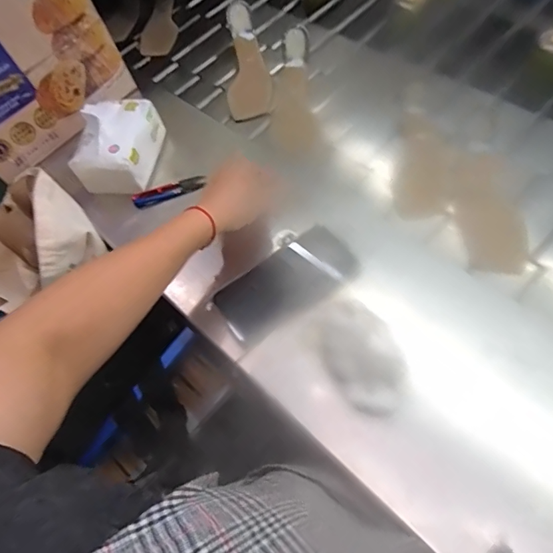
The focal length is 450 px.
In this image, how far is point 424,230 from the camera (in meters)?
0.572

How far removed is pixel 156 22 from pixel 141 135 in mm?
476

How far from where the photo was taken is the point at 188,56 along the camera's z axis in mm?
885

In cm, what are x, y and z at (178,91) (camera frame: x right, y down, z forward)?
(-18.1, -34.2, 82.7)

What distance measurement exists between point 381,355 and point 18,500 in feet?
1.119

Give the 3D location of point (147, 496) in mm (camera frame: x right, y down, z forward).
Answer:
(-69, 117, 238)

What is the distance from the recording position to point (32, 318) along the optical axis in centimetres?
35.4

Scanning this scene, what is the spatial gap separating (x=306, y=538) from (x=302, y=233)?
1.224 feet

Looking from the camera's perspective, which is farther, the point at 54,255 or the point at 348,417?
the point at 54,255

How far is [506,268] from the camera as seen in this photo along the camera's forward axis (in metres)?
0.542

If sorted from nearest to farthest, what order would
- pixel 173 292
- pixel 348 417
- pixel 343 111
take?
pixel 348 417, pixel 173 292, pixel 343 111

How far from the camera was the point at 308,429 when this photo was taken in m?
0.453

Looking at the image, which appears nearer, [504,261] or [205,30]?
[504,261]

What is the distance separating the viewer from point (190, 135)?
0.734 meters

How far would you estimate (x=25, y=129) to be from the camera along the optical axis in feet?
2.242

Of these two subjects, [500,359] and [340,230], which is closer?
[500,359]

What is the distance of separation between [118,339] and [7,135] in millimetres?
447

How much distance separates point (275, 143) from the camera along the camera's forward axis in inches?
27.85

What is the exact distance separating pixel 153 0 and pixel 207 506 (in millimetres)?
1072

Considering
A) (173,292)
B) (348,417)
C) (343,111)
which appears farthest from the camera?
(343,111)

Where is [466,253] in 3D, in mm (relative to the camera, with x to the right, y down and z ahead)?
(235, -28, 553)

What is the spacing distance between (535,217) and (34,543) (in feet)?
1.986

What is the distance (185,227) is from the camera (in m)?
0.454
